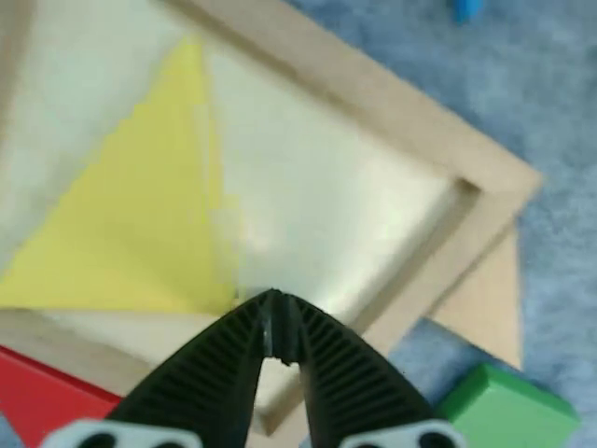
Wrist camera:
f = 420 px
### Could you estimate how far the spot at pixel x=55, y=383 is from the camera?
128 millimetres

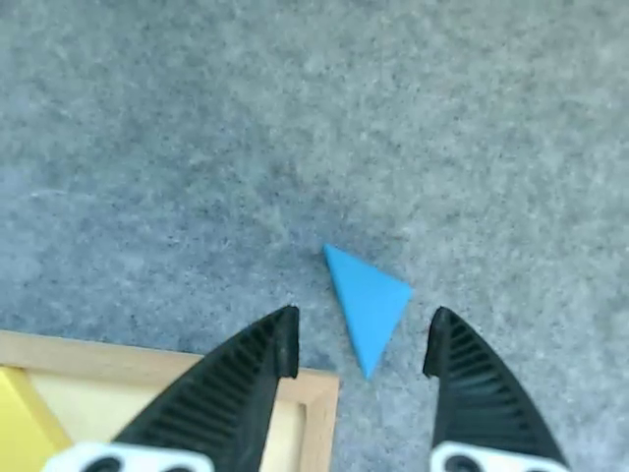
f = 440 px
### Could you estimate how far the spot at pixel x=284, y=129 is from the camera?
163 millimetres

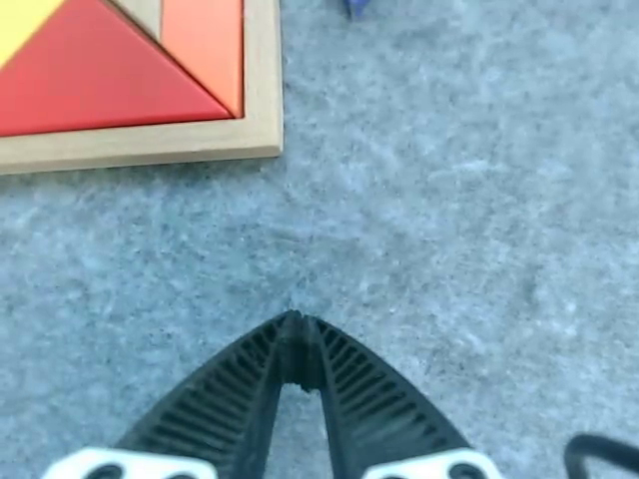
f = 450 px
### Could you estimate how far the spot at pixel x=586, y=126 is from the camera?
134 millimetres

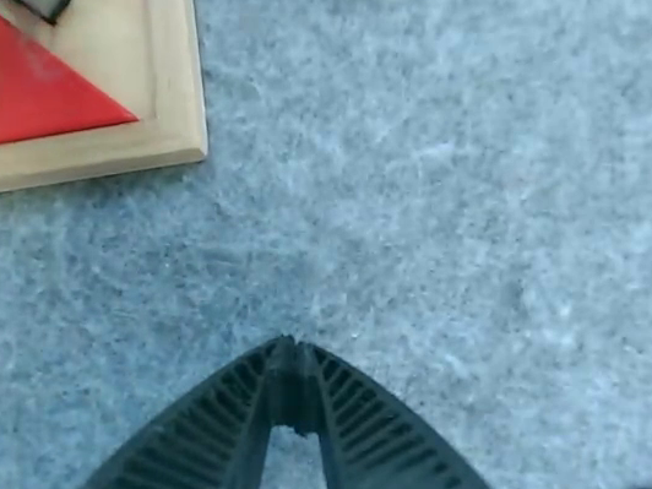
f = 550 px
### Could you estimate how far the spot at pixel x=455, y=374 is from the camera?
129 millimetres

